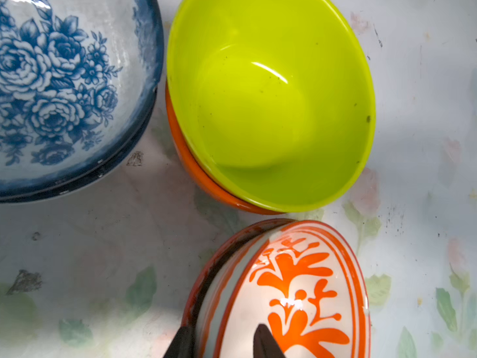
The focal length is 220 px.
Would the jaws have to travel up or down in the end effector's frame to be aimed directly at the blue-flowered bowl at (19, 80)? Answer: up
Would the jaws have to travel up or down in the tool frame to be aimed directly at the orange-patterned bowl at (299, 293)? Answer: down
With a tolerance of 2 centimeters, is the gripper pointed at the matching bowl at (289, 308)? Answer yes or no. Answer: no
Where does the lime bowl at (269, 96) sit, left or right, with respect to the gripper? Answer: right
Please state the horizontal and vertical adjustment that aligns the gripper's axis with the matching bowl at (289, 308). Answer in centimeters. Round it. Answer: right: 4 centimeters; down: 3 centimeters
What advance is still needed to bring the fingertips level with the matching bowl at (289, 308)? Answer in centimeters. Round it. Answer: ~3 centimeters
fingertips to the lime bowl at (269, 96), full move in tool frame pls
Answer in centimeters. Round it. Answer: right: 3 centimeters; up: 8 centimeters; forward: 10 centimeters
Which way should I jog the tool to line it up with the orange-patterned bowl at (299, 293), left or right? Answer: right
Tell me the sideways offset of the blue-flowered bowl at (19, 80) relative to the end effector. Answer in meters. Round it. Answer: left: 0.11 meters
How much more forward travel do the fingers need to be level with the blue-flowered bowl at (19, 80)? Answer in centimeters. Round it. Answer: ~7 centimeters
